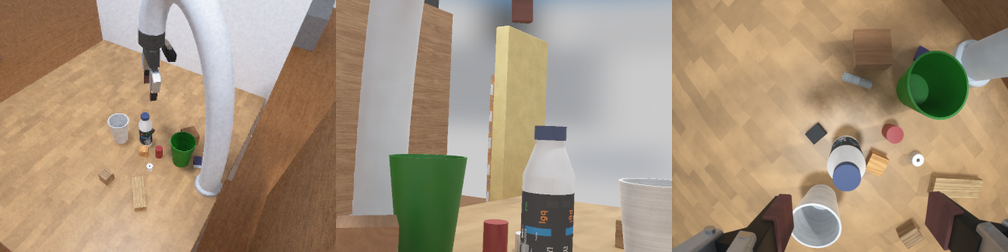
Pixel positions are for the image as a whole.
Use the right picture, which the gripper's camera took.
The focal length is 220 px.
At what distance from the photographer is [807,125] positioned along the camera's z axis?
369mm

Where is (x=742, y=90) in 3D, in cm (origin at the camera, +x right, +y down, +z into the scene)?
(-17.9, -6.5, 36.6)

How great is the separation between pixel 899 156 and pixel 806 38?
26.3cm

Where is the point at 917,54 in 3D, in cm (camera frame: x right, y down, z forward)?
(13.3, -12.2, 34.2)

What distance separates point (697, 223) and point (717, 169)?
168mm

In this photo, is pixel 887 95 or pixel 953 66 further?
pixel 887 95

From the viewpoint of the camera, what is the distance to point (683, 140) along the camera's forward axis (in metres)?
0.378

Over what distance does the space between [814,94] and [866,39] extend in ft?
0.421

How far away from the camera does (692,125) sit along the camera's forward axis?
1.229 ft

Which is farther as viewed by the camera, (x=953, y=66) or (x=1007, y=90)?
(x=1007, y=90)

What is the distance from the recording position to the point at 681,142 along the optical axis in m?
0.379

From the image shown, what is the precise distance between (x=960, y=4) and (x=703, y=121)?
0.822m

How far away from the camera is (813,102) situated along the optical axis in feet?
1.198

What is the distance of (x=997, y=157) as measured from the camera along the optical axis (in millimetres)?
367

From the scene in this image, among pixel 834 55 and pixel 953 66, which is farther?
pixel 834 55

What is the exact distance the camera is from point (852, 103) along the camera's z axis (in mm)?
364

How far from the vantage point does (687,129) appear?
14.79 inches
